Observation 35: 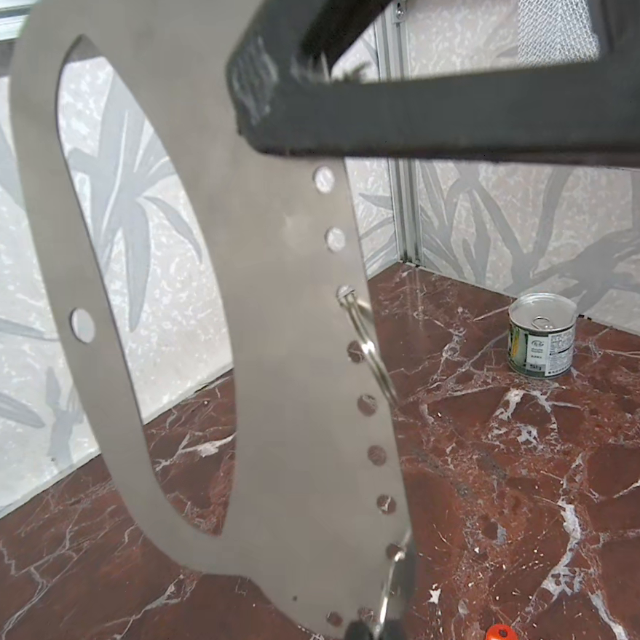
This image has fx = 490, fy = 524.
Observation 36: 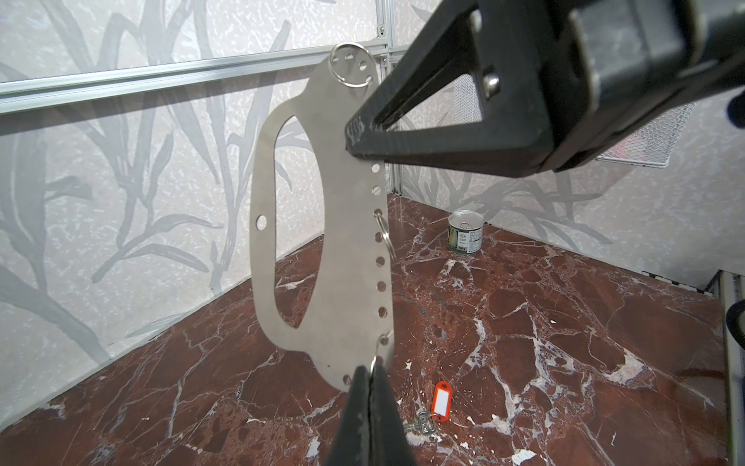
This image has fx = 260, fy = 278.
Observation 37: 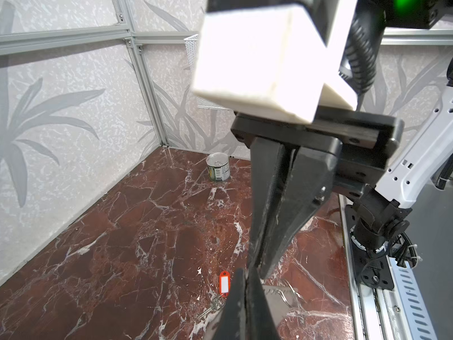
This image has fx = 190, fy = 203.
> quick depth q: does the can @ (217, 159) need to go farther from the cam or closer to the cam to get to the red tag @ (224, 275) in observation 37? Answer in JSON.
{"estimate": "closer"}
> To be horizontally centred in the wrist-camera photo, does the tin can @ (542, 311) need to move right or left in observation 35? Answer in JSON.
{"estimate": "left"}
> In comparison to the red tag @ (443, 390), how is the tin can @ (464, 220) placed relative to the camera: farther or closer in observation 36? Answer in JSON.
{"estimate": "farther"}
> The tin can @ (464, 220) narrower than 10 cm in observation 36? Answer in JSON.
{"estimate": true}
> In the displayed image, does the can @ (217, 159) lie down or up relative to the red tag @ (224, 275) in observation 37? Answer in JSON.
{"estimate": "up"}
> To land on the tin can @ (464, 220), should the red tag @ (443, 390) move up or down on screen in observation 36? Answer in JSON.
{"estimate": "up"}
